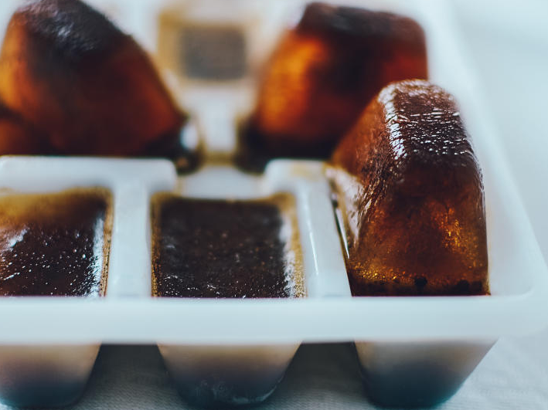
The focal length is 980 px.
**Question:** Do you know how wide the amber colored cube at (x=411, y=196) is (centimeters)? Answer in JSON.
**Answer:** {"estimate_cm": 2.4}

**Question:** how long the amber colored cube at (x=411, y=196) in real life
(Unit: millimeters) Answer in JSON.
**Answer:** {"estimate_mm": 35}

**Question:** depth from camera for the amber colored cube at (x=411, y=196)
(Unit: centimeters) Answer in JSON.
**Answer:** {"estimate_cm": 15.9}

